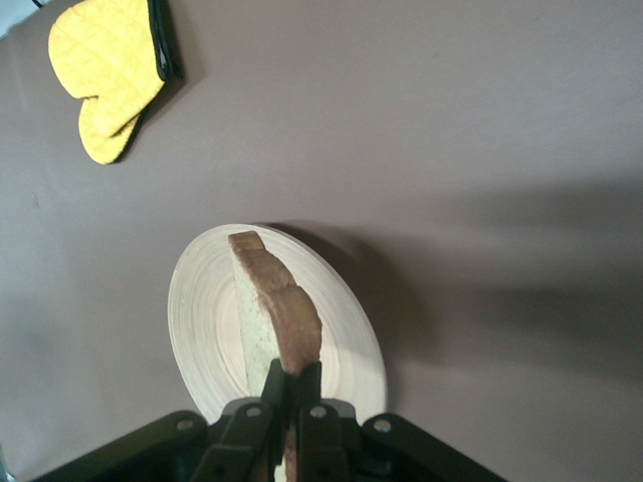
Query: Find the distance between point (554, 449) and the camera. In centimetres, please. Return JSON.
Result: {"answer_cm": 31.3}
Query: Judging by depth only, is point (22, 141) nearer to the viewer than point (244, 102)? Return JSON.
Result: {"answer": false}
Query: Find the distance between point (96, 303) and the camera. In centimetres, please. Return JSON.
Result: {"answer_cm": 69.2}
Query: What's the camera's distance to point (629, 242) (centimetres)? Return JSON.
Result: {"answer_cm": 26.1}
